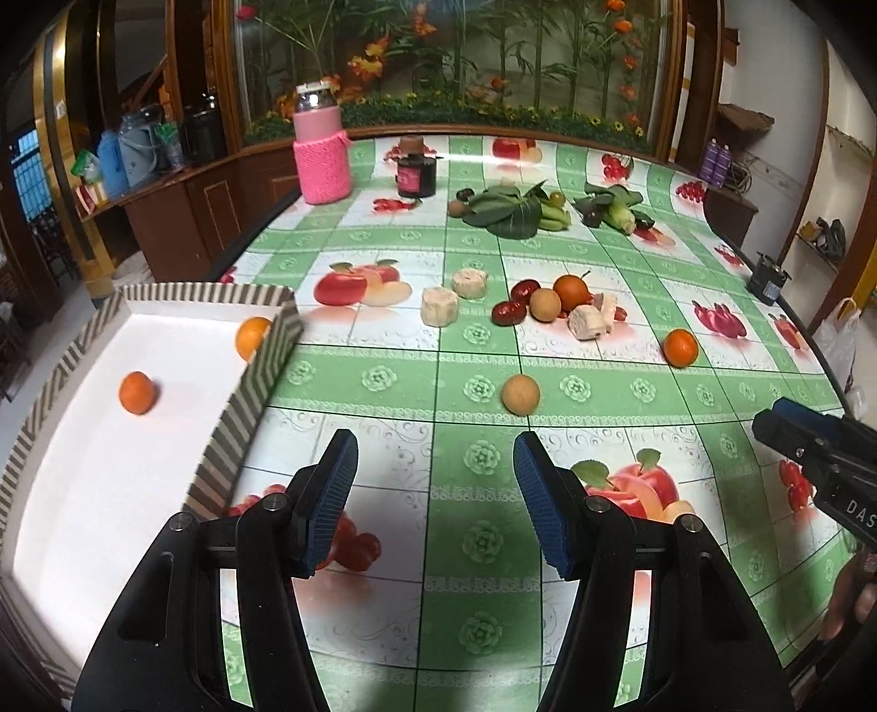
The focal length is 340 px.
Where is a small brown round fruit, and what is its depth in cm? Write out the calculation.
Location: (543, 300)
Edge pixels: (545, 288), (545, 322)
Apparent size = 322 − 288 = 34 px
Real size ≈ 2.7 cm
Distance from the camera = focal length × real size ÷ apparent size = 340 × 2.7 ÷ 34 = 27.0 cm
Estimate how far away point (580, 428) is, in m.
0.196
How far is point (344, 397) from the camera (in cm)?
21.2
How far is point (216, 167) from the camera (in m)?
0.976
